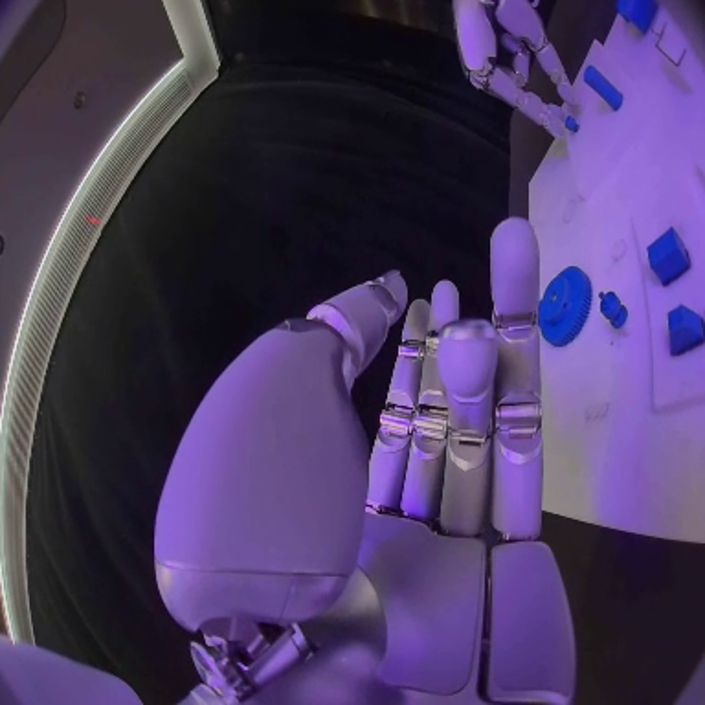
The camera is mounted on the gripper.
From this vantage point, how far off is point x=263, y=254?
0.644 meters, roughly.

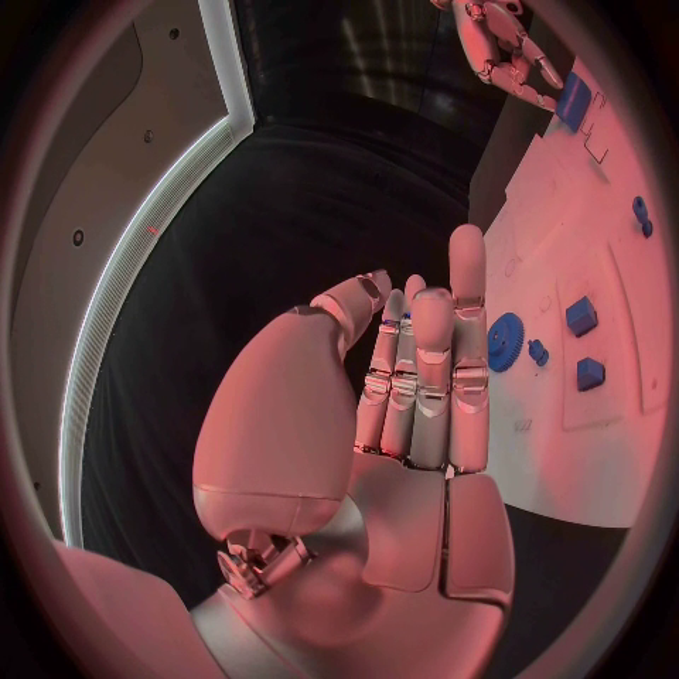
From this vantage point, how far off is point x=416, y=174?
0.841 meters, roughly.

